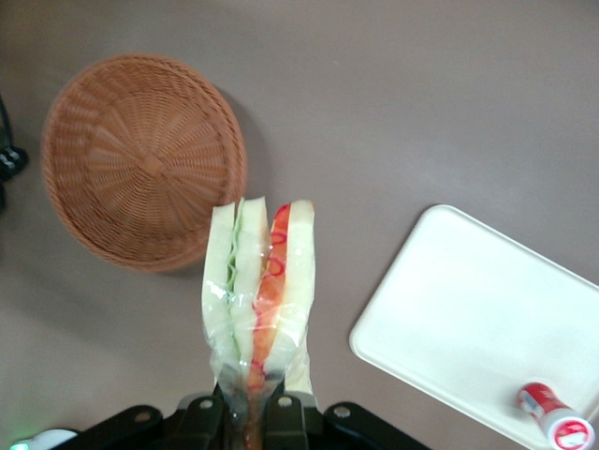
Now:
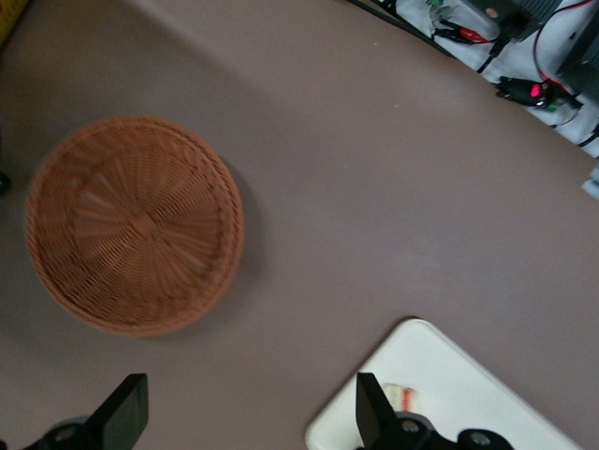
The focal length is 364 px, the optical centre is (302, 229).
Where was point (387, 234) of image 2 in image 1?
[393, 124]
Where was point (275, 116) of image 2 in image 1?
[254, 28]
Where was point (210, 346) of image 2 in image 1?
hidden
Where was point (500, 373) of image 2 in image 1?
[541, 246]
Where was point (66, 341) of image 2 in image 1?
[111, 292]
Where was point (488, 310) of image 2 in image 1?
[516, 183]
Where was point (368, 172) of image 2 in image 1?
[360, 63]
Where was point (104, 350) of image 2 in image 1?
[145, 293]
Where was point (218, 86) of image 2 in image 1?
[191, 11]
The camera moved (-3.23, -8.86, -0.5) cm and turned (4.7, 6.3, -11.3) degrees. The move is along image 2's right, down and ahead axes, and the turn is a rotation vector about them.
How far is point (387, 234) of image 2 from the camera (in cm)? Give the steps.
Match in image 1: (393, 124)
Lens distortion: small
With the camera's turn undone = (393, 124) rotated by (-4.7, -6.3, 11.3) degrees = (365, 173)
Parallax in y = 173 - 234 = -61 px
Pixels from centre = 173 - 229 = -56 px
Depth = (focal length · move down - pixels from centre · move ahead) / parallax = (364 · (-8.86) - (-56) · (-0.5)) / (-61) = (-3225.04 - 28) / (-61) = -3253.04 / (-61) = 53.3 cm
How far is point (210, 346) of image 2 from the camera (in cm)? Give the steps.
Match in image 1: hidden, so can't triangulate
Depth ≈ 53.7 cm
